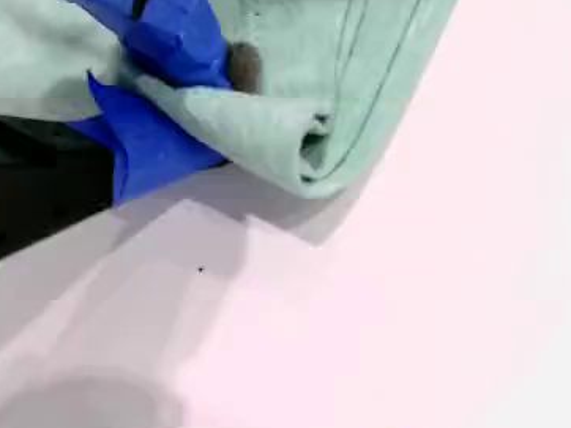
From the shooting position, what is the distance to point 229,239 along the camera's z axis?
145mm

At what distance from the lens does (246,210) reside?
0.480ft

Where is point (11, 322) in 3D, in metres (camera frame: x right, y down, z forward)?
(-0.057, 0.024, 0.153)

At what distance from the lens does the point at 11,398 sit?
0.146 meters

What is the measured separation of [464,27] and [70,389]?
11.7 centimetres

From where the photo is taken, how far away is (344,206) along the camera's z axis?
0.140 meters

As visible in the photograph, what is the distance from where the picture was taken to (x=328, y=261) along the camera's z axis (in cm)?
13.7

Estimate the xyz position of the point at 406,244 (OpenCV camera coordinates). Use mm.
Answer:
(24, 6, 133)

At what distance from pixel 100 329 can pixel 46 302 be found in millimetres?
15

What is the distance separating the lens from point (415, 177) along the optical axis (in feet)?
0.452

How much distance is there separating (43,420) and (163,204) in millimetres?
50

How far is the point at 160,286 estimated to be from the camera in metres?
0.146

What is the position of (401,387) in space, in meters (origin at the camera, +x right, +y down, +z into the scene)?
(0.021, 0.033, 0.124)

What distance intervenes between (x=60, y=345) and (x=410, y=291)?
7.2 centimetres

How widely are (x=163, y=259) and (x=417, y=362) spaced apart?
0.057 m

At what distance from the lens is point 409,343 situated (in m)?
0.126

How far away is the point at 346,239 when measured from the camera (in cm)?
13.7

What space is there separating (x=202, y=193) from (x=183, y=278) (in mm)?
21
